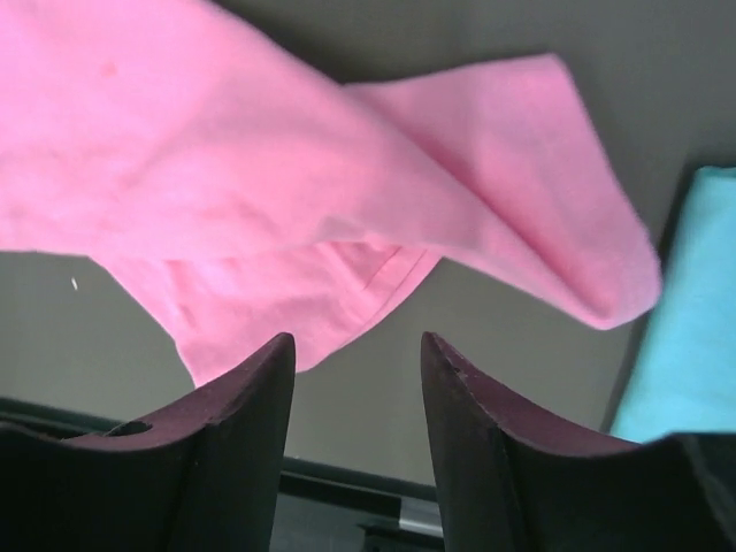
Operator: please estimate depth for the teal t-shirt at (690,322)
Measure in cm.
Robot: 20.4 cm
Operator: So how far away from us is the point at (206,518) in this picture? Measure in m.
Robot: 0.066 m
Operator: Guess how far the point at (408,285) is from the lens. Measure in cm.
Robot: 24.1 cm
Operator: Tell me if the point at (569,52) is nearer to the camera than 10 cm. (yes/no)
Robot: No
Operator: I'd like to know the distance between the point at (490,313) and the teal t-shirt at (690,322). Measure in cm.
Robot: 9.0 cm
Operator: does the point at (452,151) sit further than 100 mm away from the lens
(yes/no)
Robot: Yes
